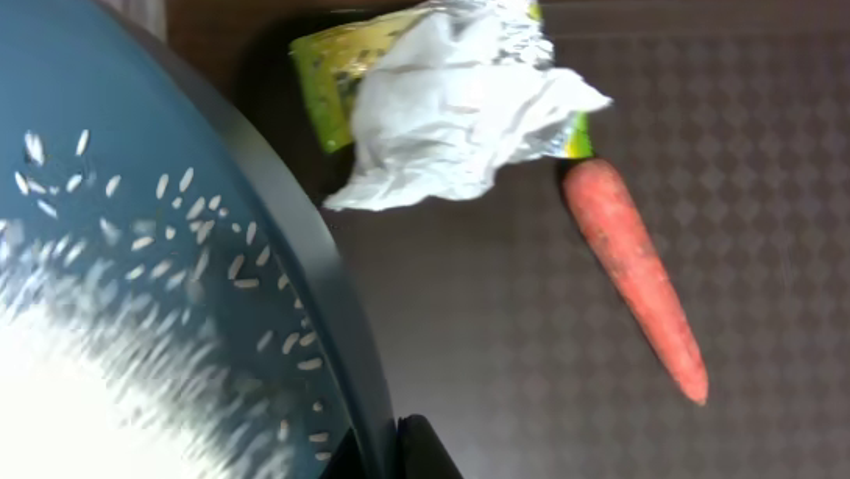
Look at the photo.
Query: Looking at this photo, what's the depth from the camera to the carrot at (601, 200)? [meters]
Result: about 0.245 meters
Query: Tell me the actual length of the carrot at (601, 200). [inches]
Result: about 5.4 inches
